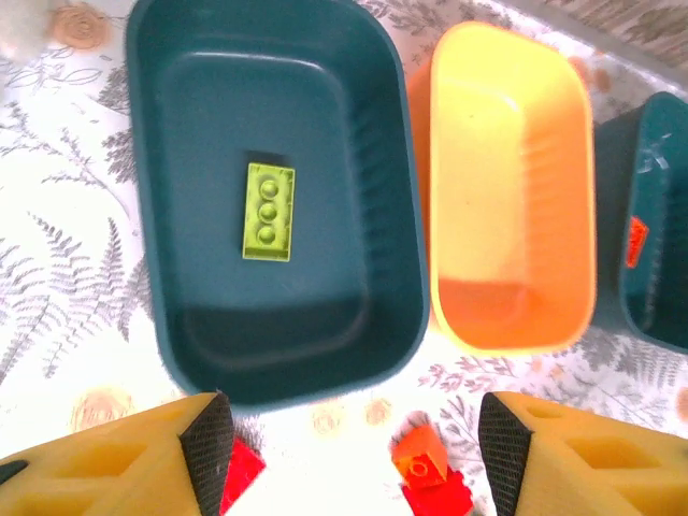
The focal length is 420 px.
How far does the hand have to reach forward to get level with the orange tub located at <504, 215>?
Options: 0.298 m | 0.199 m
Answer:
0.298 m
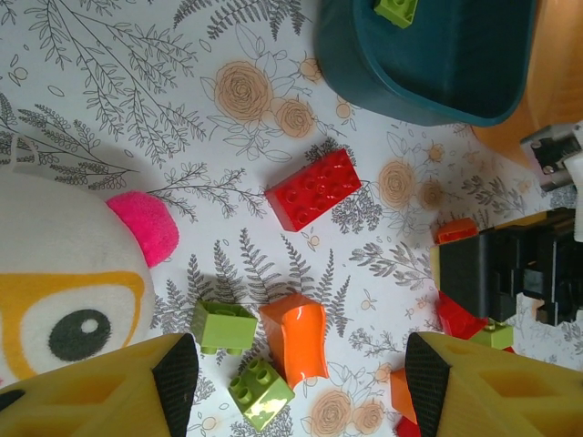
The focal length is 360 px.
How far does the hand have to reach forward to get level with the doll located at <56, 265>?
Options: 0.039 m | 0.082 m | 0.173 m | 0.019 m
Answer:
0.039 m
